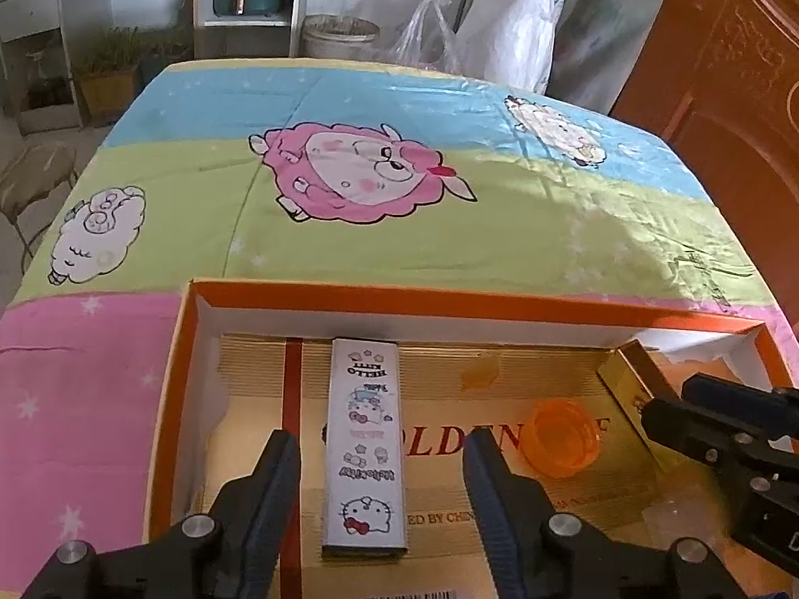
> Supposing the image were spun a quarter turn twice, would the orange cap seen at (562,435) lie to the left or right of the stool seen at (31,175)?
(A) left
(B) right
(A) left
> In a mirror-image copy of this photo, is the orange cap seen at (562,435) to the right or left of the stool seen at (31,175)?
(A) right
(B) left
(B) left
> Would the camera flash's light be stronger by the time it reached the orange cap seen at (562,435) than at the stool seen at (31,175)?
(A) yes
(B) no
(A) yes
